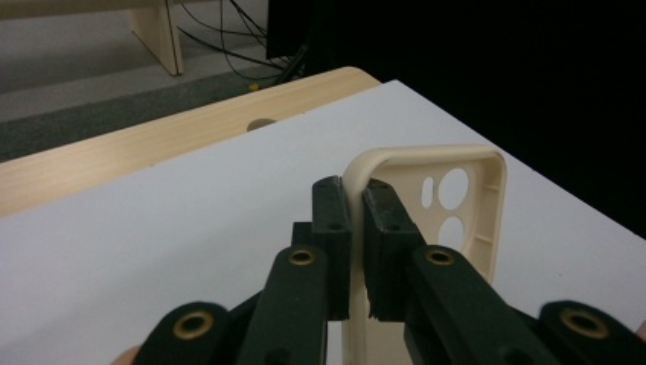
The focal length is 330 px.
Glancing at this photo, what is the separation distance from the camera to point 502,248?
33.6 centimetres

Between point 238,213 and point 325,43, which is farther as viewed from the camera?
point 325,43

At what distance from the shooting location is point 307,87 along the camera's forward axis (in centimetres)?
53.0

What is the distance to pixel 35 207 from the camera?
11.31 inches

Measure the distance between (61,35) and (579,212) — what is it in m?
2.293

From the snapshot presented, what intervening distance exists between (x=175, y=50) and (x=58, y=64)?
0.567 metres

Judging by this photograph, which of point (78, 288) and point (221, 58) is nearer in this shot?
point (78, 288)

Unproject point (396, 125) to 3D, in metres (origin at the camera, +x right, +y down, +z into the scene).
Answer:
(0.105, -0.079, 0.456)

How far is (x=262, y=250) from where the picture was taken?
0.965 ft

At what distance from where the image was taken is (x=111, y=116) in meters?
1.359

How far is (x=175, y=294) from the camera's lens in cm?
25.6

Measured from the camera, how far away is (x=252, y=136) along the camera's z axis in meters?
0.397

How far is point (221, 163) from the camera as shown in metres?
0.360

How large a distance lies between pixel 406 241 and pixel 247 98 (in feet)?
1.479

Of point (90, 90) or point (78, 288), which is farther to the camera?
point (90, 90)

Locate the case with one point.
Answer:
(425,198)

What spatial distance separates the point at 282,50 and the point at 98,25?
1.179m

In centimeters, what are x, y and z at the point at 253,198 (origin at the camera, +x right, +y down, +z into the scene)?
(-6.8, 1.6, 33.3)
